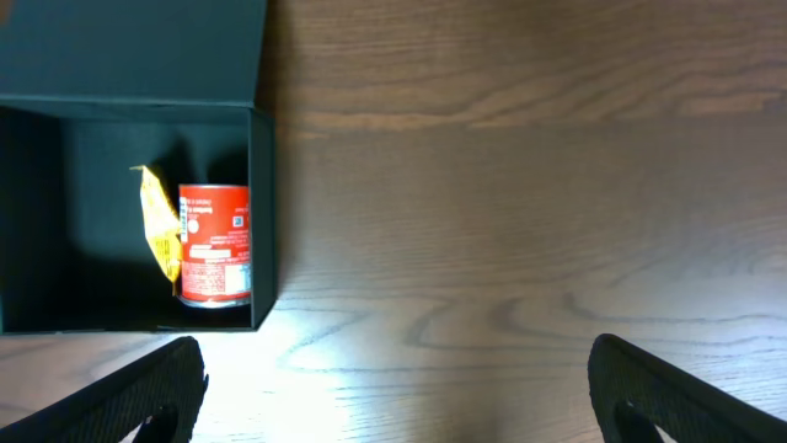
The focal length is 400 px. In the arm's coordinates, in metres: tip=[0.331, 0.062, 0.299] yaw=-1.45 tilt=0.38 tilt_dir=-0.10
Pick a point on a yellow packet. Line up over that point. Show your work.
Yellow packet: pixel (162, 222)
Where the gripper would land: (364, 236)
Offset right in the picture ≈ -0.175 m
Offset up in the picture ≈ 0.017 m
Picture right, in the arm's axes = (cos(yaw), sin(yaw)) = (cos(-1.45), sin(-1.45)) = (0.121, -0.993)
Picture up, in the arm's axes = (-sin(yaw), cos(yaw)) = (0.993, 0.121)
Move = offset right × picture right + offset up × picture up = -0.175 × (0.121, -0.993) + 0.017 × (0.993, 0.121) = (-0.004, 0.176) m
Target = tip + move = (0.331, 0.062) + (-0.004, 0.176) = (0.327, 0.238) m
Distance to move = √((-0.004)² + 0.176²) = 0.176 m
Already lined up (within 0.02 m)? 0.176 ≥ 0.02, so no
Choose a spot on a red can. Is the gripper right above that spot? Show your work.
Red can: pixel (214, 204)
Where the gripper would land: (364, 236)
Offset right in the picture ≈ -0.122 m
Offset up in the picture ≈ 0.033 m
Picture right, in the arm's axes = (cos(yaw), sin(yaw)) = (cos(-1.45), sin(-1.45)) = (0.121, -0.993)
Picture up, in the arm's axes = (-sin(yaw), cos(yaw)) = (0.993, 0.121)
Move = offset right × picture right + offset up × picture up = -0.122 × (0.121, -0.993) + 0.033 × (0.993, 0.121) = (0.018, 0.125) m
Target = tip + move = (0.331, 0.062) + (0.018, 0.125) = (0.349, 0.187) m
Distance to move = √(0.018² + 0.125²) = 0.126 m
Lined up (within 0.02 m)? 0.126 ≥ 0.02, so no
